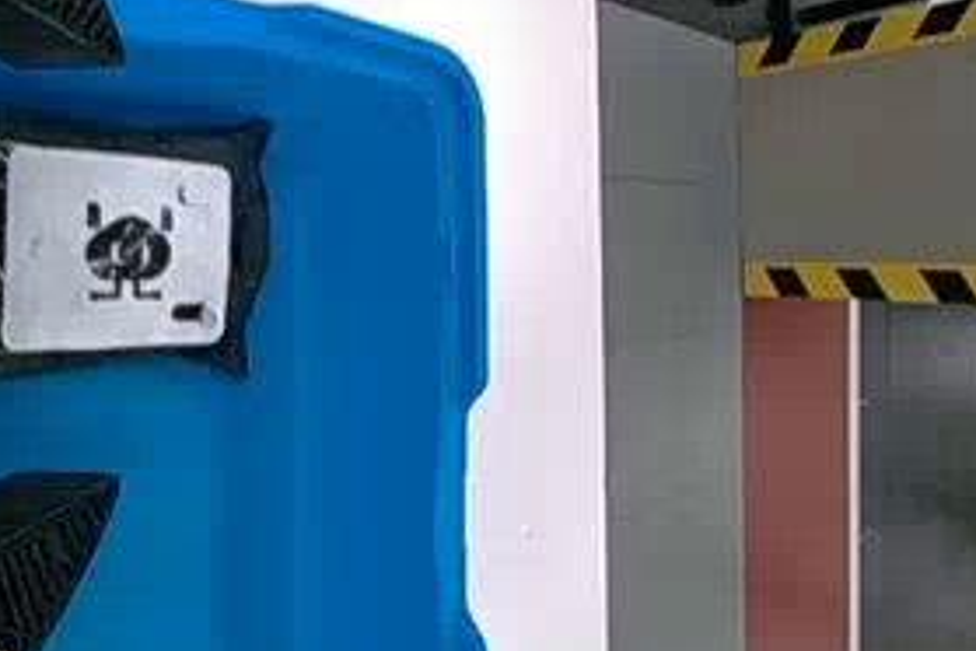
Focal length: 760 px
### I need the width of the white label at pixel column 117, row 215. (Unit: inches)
About 2.5 in

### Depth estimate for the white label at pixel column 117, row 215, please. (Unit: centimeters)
About 21.5 cm

